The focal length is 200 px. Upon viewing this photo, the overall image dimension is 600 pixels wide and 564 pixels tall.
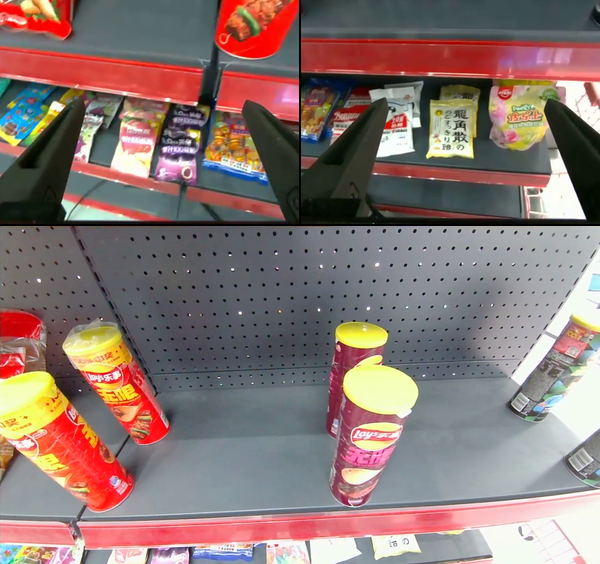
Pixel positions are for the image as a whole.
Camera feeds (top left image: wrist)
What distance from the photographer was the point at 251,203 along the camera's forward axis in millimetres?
492

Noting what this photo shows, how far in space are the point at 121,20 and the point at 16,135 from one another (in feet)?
1.970

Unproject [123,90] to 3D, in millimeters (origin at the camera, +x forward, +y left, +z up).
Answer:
(226, 29, 23)

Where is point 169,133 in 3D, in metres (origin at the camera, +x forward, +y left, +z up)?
(0.591, -0.060, -0.064)

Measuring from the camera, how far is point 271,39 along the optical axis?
17.5cm

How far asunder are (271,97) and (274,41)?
49 millimetres

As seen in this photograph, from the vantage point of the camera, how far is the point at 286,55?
0.191 metres

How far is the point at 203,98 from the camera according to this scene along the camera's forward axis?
211 millimetres

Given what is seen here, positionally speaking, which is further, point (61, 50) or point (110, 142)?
point (110, 142)

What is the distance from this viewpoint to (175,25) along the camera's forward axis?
23.2cm

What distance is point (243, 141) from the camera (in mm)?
537

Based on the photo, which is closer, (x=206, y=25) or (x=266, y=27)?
(x=266, y=27)

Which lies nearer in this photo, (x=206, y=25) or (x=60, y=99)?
(x=206, y=25)

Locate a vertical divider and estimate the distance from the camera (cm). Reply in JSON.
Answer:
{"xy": [209, 74], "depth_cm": 19.9}

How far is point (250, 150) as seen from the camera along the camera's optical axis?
52.4cm

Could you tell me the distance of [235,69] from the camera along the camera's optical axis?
0.187 metres

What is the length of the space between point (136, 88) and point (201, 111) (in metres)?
0.434

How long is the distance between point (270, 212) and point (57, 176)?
1.879 feet
